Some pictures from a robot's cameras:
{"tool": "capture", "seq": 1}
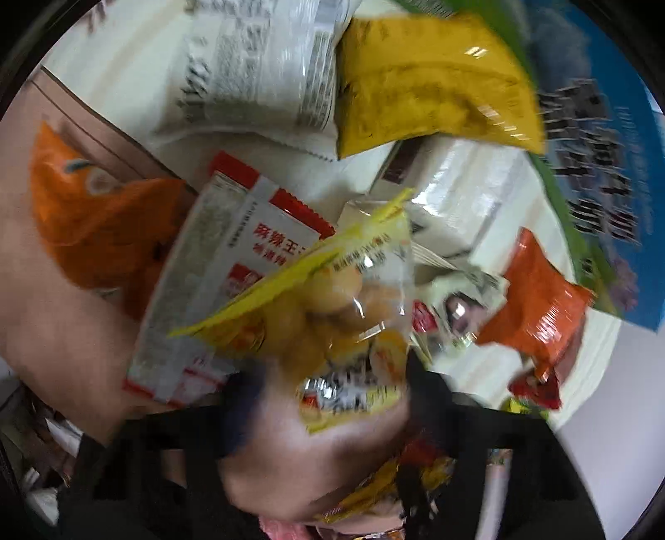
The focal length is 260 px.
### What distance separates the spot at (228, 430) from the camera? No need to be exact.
66 millimetres

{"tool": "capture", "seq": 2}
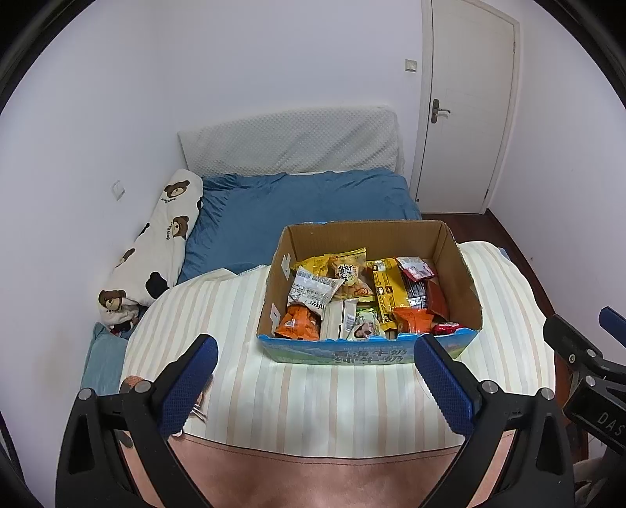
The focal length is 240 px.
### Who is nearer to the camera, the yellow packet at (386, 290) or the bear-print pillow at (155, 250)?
the yellow packet

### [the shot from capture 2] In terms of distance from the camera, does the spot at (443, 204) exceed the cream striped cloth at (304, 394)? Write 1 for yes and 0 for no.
1

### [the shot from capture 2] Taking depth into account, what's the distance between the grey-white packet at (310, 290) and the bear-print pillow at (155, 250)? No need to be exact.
1018 millimetres

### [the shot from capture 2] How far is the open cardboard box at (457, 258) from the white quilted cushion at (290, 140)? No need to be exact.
1489 millimetres

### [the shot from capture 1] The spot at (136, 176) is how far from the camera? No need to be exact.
80 millimetres

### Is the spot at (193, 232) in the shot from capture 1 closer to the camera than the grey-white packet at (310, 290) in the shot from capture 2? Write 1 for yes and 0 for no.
1

